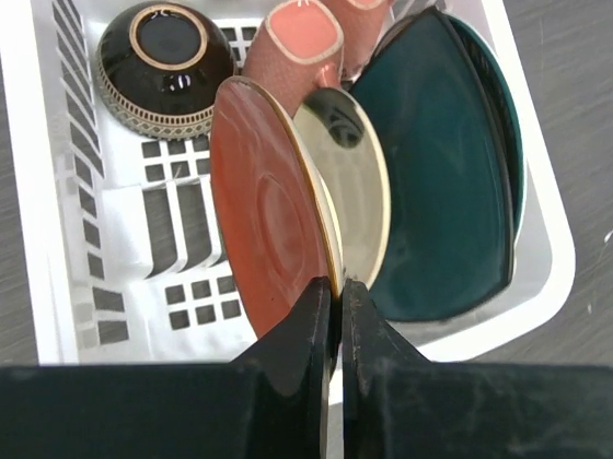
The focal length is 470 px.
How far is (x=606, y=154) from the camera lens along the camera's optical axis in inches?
19.84

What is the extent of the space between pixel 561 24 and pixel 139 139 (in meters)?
0.483

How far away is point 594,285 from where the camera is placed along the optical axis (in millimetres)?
467

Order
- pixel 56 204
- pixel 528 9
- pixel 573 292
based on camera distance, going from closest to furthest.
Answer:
pixel 56 204, pixel 573 292, pixel 528 9

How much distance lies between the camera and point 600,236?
1.577ft

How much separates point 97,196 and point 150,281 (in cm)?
8.0

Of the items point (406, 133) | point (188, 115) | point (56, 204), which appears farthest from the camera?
point (188, 115)

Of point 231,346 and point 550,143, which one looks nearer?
point 231,346

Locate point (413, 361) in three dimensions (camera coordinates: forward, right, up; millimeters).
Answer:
(80, 18, -23)

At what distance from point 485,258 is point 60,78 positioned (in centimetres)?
26.8

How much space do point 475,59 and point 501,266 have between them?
11.3cm

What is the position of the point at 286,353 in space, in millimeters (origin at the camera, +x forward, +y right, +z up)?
(85, -3, -22)

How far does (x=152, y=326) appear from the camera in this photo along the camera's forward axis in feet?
1.210

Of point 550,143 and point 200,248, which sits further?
point 550,143

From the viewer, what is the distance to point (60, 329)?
236mm

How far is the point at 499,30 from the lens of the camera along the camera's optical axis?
12.73 inches

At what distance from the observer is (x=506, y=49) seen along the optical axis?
32.1 cm

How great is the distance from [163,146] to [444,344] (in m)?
0.270

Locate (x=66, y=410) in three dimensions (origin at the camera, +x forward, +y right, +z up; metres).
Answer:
(0.033, -0.016, -0.012)

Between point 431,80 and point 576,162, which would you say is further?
point 576,162

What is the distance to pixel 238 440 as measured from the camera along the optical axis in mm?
32

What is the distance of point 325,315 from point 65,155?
0.222 metres

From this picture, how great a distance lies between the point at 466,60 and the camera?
0.249m
